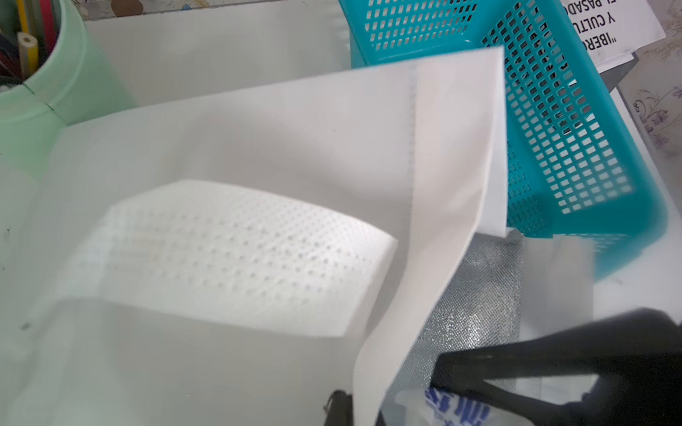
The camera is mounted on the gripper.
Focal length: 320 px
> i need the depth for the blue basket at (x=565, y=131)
around 15.1 inches
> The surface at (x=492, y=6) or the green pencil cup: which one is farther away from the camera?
the surface at (x=492, y=6)
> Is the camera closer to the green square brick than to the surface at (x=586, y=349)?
not in view
